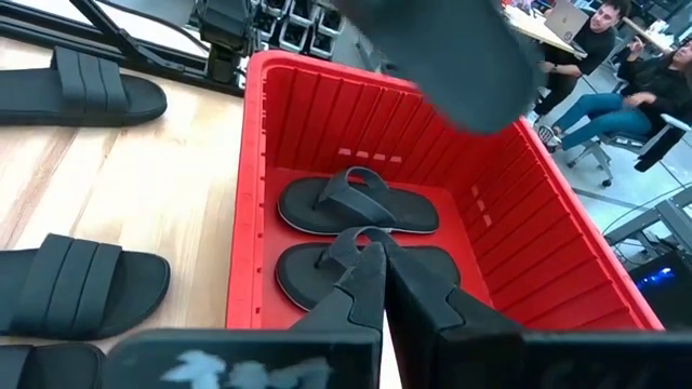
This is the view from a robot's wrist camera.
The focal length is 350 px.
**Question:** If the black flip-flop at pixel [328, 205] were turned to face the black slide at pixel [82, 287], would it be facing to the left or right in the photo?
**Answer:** Left

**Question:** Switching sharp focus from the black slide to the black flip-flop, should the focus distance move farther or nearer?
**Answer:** Farther

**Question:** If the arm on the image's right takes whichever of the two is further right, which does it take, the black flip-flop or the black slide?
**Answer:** The black flip-flop

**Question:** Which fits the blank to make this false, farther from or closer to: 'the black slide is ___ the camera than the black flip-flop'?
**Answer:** Farther from

